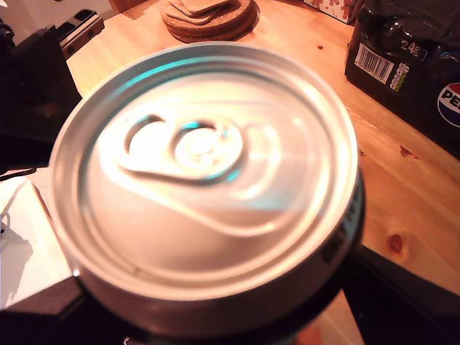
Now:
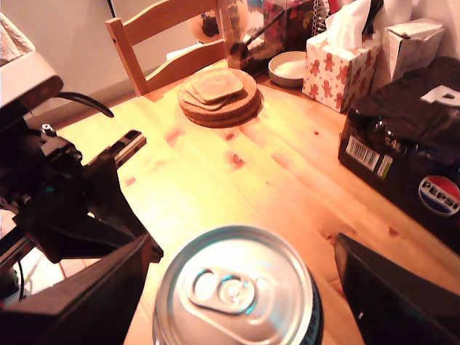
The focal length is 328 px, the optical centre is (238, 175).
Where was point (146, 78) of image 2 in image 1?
out of view
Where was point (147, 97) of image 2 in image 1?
[126, 15]
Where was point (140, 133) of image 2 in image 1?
[94, 13]
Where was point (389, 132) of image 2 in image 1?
[406, 34]
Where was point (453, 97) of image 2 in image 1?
out of view
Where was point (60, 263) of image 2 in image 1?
[39, 196]
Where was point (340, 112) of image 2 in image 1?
[348, 23]
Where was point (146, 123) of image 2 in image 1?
[126, 44]
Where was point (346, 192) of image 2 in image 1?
[353, 111]
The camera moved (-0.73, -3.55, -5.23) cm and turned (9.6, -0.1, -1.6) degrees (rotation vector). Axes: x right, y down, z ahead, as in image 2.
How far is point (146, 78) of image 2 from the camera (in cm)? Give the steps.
Same point in image 1: out of view, so can't triangulate
Estimated depth ≈ 82.6 cm
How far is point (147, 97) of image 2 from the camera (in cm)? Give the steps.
Same point in image 1: (126, 15)
Lens distortion: small
Corrected for the turn = (126, 15) rotated by (-9.6, 0.1, 1.6) degrees = (137, 76)
Shift in y = 76 - 97 = -21 px
Pixels from centre = 76 - 175 = -99 px
Depth = (focal length · move down - pixels from centre · move ahead) / shift = (328 · (-3.55) - (-99) · (-5.23)) / (-21) = (-1164.4 - 517.77) / (-21) = -1682.17 / (-21) = 80.1 cm
